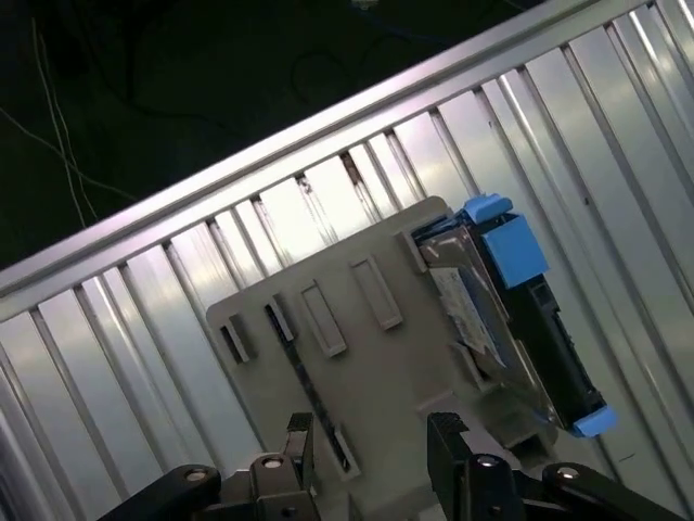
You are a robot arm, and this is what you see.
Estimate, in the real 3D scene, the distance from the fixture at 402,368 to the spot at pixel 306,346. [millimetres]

Somewhere around 76 mm.

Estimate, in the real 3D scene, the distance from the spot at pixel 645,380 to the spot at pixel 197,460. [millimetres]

Somewhere around 357 mm.

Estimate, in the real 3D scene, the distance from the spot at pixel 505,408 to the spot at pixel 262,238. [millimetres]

Somewhere around 228 mm.

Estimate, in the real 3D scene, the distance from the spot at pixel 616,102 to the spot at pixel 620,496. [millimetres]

Somewhere around 341 mm.

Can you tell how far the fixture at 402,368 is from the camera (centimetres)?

That's 32.9 cm.

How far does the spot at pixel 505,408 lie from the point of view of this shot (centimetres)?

Around 32.5 cm.

